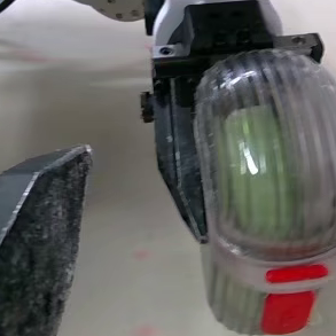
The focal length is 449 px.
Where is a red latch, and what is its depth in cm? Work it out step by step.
Position in the image: (290, 308)
Edges: (263, 313), (310, 313)
Apparent size = 310 - 263 = 47 px
True size ≈ 1.6 cm
Depth = focal length * true size / apparent size = 449 * 1.6 / 47 = 15.3 cm
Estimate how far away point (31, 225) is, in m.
0.070
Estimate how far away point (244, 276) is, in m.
0.132
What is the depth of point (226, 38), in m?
0.182
